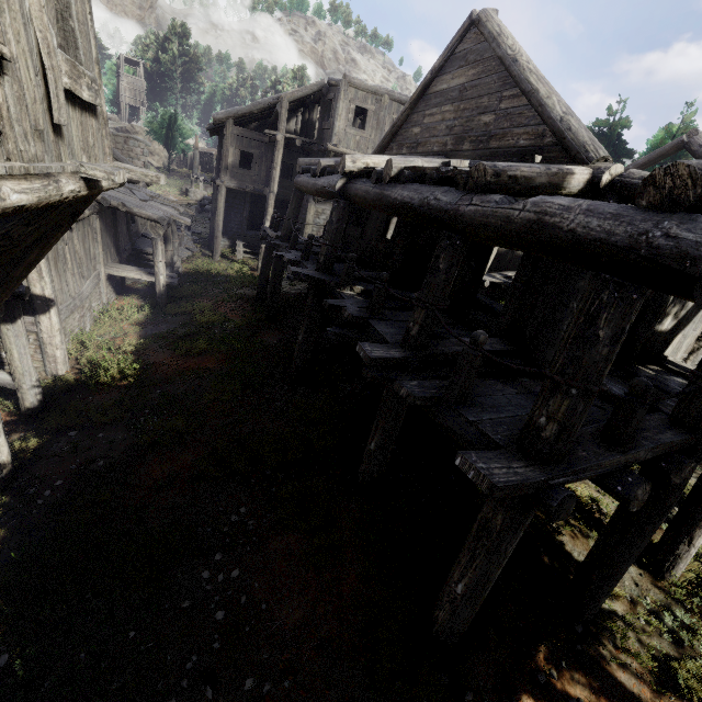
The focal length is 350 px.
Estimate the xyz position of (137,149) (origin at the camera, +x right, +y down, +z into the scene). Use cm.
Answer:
(-1606, -1515, 2642)

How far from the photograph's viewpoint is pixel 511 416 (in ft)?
13.9

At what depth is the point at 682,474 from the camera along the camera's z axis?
12.9 feet

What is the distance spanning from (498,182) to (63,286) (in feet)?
40.7

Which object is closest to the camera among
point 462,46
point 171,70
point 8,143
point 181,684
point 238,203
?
point 8,143

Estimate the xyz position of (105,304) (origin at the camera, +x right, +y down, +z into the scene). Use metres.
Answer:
(-10.11, -1.92, 14.47)

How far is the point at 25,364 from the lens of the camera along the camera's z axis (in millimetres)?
7957

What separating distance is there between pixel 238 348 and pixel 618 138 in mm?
33139

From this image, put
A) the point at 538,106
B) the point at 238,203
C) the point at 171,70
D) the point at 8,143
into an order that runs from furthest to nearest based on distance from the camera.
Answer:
1. the point at 171,70
2. the point at 238,203
3. the point at 538,106
4. the point at 8,143

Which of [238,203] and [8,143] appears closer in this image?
[8,143]

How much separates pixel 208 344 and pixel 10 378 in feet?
16.2

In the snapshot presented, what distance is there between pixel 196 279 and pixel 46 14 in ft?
54.2

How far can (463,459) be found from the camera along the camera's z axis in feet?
10.6

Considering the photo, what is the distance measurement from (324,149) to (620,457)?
62.7 ft

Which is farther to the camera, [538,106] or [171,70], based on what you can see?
[171,70]

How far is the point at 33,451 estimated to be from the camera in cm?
745

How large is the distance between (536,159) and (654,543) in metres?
7.36

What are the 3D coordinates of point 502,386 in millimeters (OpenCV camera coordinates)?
(2201, 517, 5086)

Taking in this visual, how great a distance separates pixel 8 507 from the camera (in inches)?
244

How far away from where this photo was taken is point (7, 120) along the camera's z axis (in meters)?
2.60

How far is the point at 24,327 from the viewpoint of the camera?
7734 mm

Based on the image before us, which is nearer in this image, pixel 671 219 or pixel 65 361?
pixel 671 219

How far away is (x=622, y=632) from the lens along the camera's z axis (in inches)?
201
